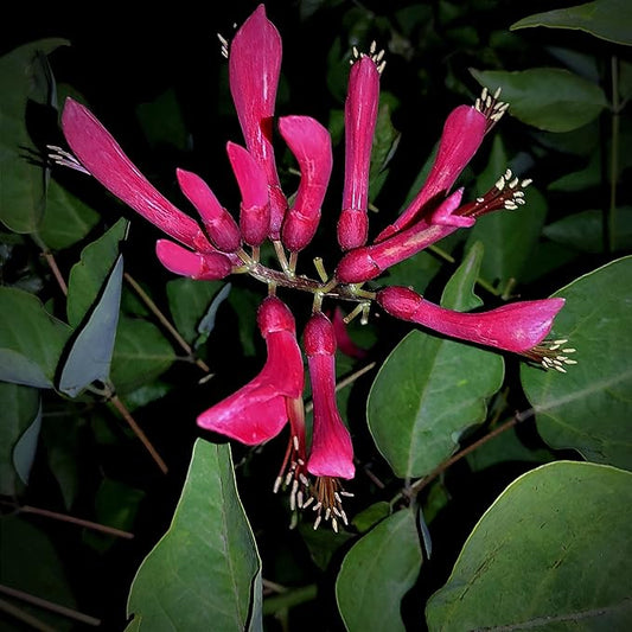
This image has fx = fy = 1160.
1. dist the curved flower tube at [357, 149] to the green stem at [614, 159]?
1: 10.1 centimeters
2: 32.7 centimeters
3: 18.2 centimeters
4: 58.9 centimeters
1
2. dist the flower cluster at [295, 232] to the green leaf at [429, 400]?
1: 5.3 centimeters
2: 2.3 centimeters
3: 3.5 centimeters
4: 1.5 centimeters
1
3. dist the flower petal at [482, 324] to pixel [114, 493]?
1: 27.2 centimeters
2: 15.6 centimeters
2
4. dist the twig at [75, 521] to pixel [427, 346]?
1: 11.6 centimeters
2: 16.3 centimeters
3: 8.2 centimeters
1
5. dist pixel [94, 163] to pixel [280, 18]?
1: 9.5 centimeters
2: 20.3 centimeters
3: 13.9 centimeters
3
